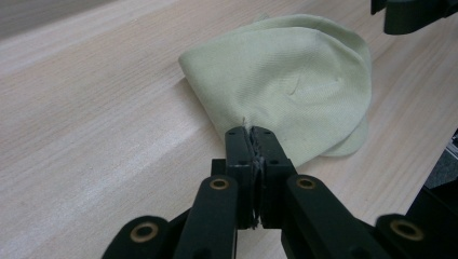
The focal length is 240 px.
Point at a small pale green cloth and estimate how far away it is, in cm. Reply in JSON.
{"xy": [279, 75], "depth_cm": 11.4}
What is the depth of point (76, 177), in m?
0.105
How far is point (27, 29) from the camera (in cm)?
12.7
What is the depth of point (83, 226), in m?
0.099
